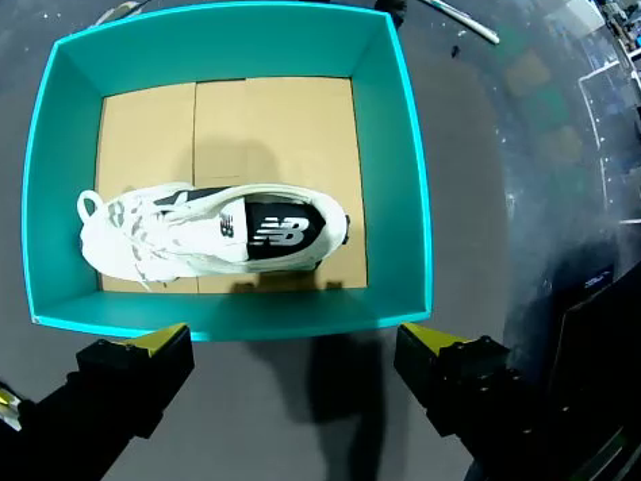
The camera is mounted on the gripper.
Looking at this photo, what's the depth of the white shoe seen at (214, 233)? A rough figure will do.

Maybe 23 cm.

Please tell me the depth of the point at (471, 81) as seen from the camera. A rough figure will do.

That's 42 cm.

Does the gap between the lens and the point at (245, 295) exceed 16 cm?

Yes.

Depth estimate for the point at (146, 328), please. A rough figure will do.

19 cm from the camera.

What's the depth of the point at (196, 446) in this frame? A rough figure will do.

Roughly 32 cm.

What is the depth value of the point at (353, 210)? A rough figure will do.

The depth is 36 cm.

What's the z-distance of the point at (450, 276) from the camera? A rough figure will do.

I'd say 40 cm.

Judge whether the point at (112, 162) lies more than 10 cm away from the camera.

Yes.

